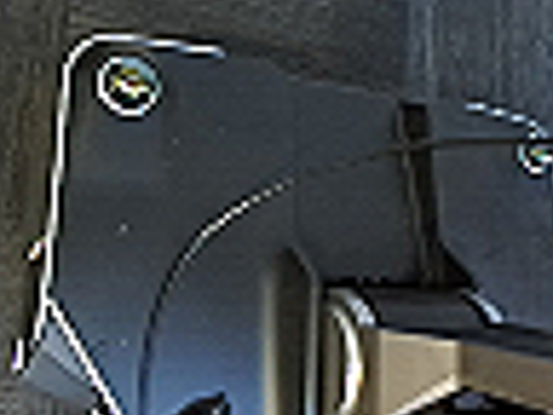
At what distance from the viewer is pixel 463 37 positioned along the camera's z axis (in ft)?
3.425

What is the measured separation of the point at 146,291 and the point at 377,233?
27.8 cm

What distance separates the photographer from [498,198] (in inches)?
26.06

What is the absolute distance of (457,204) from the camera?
2.065ft

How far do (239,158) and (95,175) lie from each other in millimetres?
137

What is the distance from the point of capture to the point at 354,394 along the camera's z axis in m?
0.421

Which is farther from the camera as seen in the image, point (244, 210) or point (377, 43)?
point (377, 43)

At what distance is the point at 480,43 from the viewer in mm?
1064

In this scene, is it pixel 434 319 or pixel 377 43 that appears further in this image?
pixel 377 43

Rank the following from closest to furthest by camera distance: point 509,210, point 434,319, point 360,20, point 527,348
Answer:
point 527,348, point 434,319, point 509,210, point 360,20

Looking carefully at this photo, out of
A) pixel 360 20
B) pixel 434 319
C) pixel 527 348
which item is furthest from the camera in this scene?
pixel 360 20

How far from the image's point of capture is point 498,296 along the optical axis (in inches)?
24.59

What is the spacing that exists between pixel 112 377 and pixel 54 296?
8.0 cm

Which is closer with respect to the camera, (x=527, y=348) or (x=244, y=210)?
(x=527, y=348)

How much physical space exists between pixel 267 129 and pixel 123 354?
0.256 m

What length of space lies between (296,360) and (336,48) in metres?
0.618

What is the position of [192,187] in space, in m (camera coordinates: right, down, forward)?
(-0.078, -0.019, 0.486)

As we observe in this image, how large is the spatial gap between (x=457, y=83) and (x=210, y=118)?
694 millimetres

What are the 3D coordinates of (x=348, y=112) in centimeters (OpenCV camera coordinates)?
(9.0, -11.9, 64.1)

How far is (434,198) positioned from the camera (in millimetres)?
618

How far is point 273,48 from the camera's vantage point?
0.859 meters

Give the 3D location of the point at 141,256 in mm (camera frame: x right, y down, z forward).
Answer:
(-117, 42, 452)

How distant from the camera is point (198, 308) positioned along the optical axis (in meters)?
0.463
